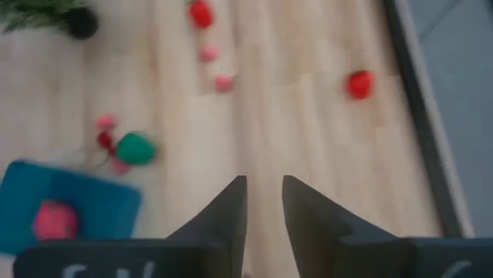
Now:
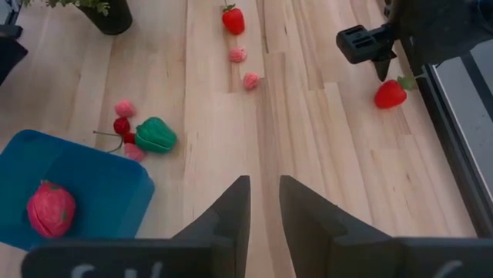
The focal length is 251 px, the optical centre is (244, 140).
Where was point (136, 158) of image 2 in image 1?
[122, 170]
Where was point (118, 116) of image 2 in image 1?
[100, 130]
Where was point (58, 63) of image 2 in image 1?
[35, 78]
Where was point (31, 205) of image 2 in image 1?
[36, 225]
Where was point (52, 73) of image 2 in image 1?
[31, 89]
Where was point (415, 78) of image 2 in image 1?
[396, 62]
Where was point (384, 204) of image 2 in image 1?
[354, 195]
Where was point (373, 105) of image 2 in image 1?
[345, 96]
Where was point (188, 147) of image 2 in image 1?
[169, 154]
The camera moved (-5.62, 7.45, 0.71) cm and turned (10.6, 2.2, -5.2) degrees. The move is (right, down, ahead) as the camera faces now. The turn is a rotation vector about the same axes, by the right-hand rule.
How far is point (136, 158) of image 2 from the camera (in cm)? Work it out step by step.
Same point in image 1: (122, 170)
Lens distortion: small
Without the rotation = (122, 170) rotated by (-10.6, -2.2, 5.2) degrees = (101, 207)
Disparity in y = 207 − 158 = 49 px
Pixels from centre = 207 − 140 = 67 px
Depth = (focal length × move down − pixels from centre × move ahead) / disparity = (251 × 7.45 − 67 × 0.71) / 49 = (1869.95 − 47.57) / 49 = 1822.38 / 49 = 37.2 cm
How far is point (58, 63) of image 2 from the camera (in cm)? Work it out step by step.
Same point in image 1: (35, 78)
Lens distortion: small
Without the rotation = (35, 78) rotated by (-10.6, -2.2, 5.2) degrees = (30, 106)
Disparity in y = 106 − 63 = 43 px
Pixels from centre = 106 − 140 = -34 px
Depth = (focal length × move down − pixels from centre × move ahead) / disparity = (251 × 7.45 − (-34) × 0.71) / 43 = (1869.95 − (-24.14)) / 43 = 1894.09 / 43 = 44.0 cm
